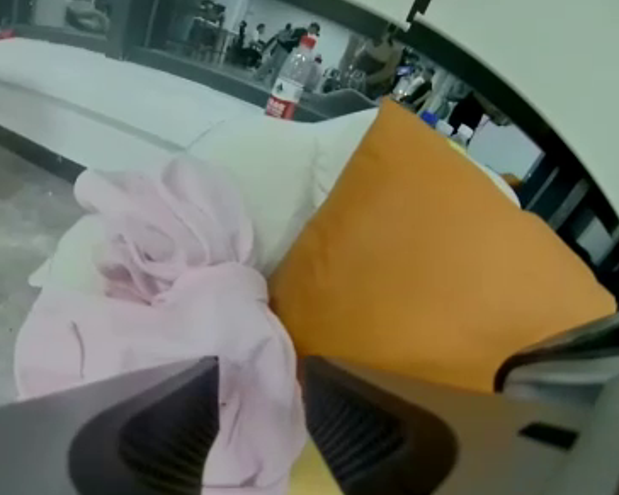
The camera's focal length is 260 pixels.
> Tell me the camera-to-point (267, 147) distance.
Estimated at 32.6 cm.
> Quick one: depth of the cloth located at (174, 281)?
Roughly 17.9 cm.
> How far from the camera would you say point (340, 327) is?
Roughly 27.0 cm from the viewpoint.
